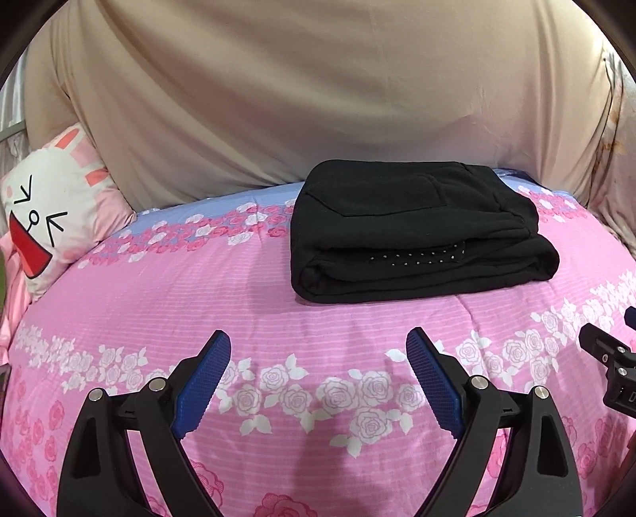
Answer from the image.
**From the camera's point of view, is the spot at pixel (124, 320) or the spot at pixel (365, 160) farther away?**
spot at pixel (365, 160)

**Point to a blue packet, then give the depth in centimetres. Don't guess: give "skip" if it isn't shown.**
skip

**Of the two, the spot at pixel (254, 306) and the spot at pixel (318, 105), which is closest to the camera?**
spot at pixel (254, 306)

